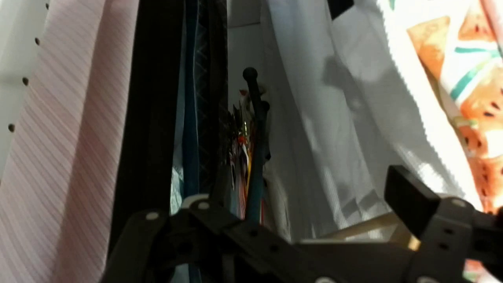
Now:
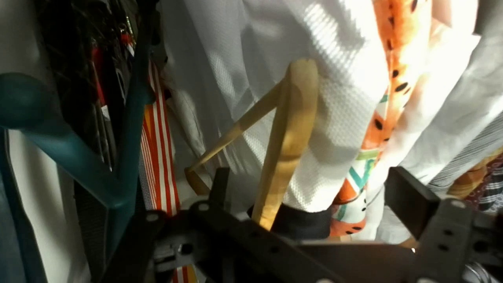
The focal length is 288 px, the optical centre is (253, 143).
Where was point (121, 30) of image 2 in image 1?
[238, 133]
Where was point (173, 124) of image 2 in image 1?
[266, 212]
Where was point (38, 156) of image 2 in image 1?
hidden
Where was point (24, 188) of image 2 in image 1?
hidden
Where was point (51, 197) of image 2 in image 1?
hidden
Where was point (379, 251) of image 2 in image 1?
on the gripper
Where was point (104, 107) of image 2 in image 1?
hidden
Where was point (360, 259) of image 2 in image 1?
on the gripper
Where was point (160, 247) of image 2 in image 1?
on the gripper
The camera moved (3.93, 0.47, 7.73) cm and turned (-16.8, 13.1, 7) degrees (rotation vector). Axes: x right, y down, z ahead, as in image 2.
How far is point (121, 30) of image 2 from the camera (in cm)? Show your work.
In image 1: (238, 133)
Lens distortion: small
With the camera's turn undone = (238, 133) rotated by (16.8, -13.1, -7) degrees = (160, 49)
Parallax in x = 160 − 121 = 39 px
Pixels from centre = 160 − 253 = -93 px
Depth = (focal length × move right − pixels from centre × move ahead) ÷ parallax = (288 × 3.93 − (-93) × 7.73) ÷ 39 = (1131.84 − (-718.89)) ÷ 39 = 1850.73 ÷ 39 = 47.5 cm
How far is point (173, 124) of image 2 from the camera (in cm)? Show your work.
In image 1: (266, 212)
Lens distortion: small
With the camera's turn undone = (266, 212) rotated by (16.8, -13.1, -7) degrees = (203, 128)
Parallax in x = 203 − 173 = 30 px
Pixels from centre = 203 − 253 = -50 px
Depth = (focal length × move right − pixels from centre × move ahead) ÷ parallax = (288 × 3.93 − (-50) × 7.73) ÷ 30 = (1131.84 − (-386.5)) ÷ 30 = 1518.34 ÷ 30 = 50.6 cm
